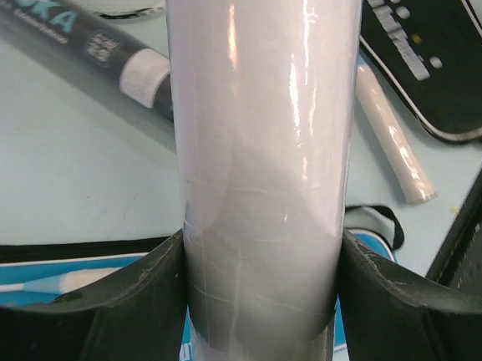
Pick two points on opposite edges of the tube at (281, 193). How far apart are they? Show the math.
Actual span: about 5.4 cm
Endpoints: (180, 193), (344, 193)
Span in pixels = 344 - 180 = 164 px
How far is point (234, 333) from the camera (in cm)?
11.1
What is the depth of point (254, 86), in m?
0.087
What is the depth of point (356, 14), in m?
0.095
